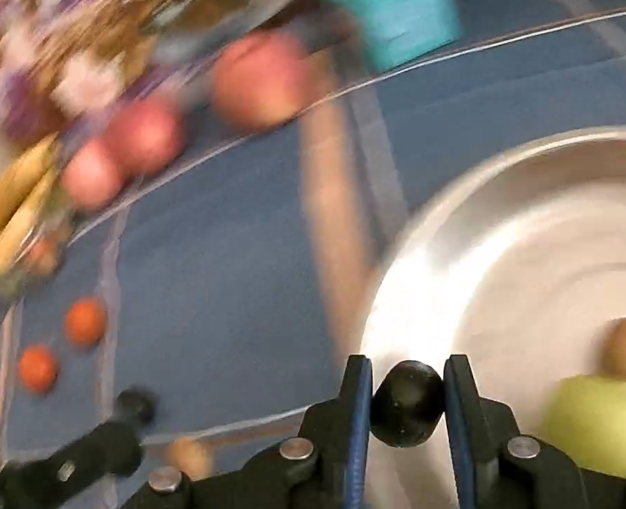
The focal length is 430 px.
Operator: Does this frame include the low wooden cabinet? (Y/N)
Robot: N.
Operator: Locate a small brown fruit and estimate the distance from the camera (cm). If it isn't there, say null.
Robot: <190, 455>, 20.7 centimetres
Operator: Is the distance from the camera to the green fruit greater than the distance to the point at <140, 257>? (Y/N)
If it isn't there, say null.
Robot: N.
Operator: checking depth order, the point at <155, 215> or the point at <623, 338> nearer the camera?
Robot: point at <623, 338>
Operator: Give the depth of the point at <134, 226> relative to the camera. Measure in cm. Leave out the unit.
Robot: 35.1
